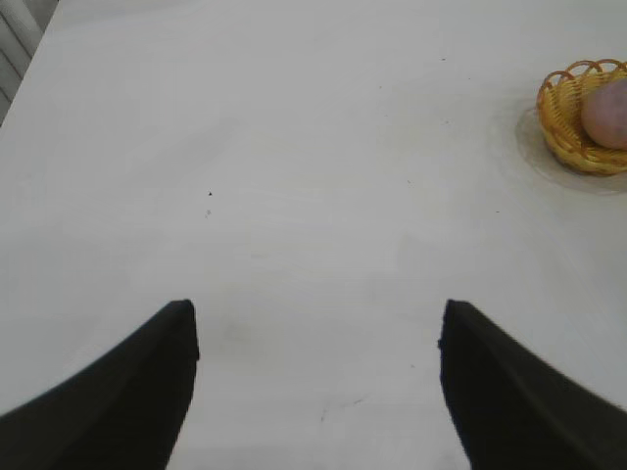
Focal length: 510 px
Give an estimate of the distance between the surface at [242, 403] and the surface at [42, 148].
305mm
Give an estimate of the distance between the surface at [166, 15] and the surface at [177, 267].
339mm
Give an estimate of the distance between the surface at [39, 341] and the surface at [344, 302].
217mm
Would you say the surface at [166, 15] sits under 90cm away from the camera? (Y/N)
Y
